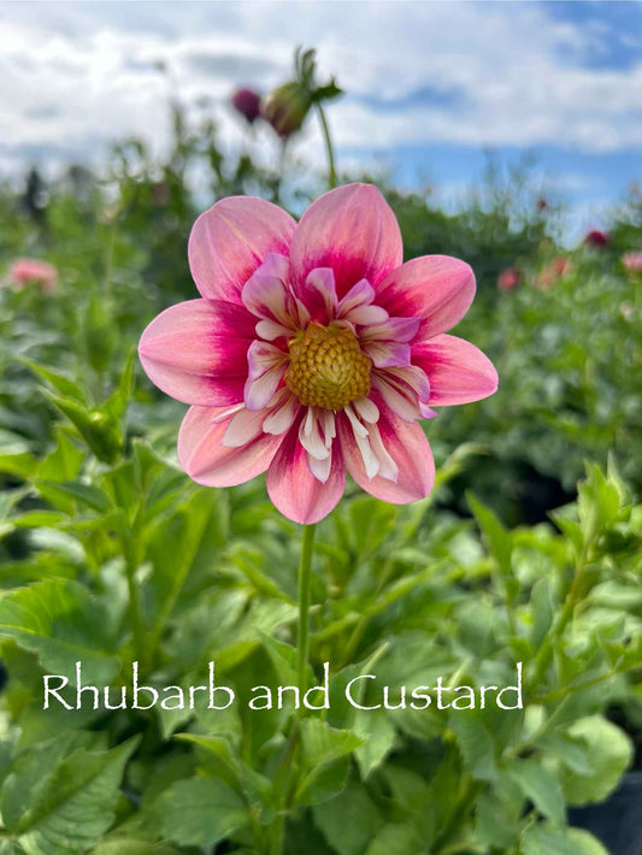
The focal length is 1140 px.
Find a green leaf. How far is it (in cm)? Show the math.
Pixel: (199, 812)
Opposite edges: (152, 817), (246, 808)
Size in the image = √((246 − 152)² + (817 − 808)²) = 94 px
True size ≈ 2.9 cm
Distance from the camera = focal length × true size ÷ size in the image = 1140 × 2.9 ÷ 94 = 35.2 cm
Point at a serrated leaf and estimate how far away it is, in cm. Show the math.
Pixel: (600, 760)
Opposite edges: (584, 803), (610, 721)
Size in the image = √((610 − 584)² + (803 − 721)²) = 86 px
True size ≈ 3.3 cm
Distance from the camera = focal length × true size ÷ size in the image = 1140 × 3.3 ÷ 86 = 43.7 cm
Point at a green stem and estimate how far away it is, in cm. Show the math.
Pixel: (305, 605)
Opposite edges: (301, 701), (307, 525)
Size in the image = √((307 − 301)² + (701 − 525)²) = 176 px
True size ≈ 4.8 cm
Distance from the camera = focal length × true size ÷ size in the image = 1140 × 4.8 ÷ 176 = 31.1 cm
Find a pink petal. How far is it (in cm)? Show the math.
Pixel: (347, 237)
Opposite edges: (290, 259), (395, 219)
Size in the image = √((395 − 290)² + (259 − 219)²) = 112 px
True size ≈ 2.9 cm
Distance from the camera = focal length × true size ÷ size in the image = 1140 × 2.9 ÷ 112 = 29.5 cm
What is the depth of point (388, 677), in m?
0.391
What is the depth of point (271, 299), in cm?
29.5
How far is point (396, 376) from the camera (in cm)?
30.5
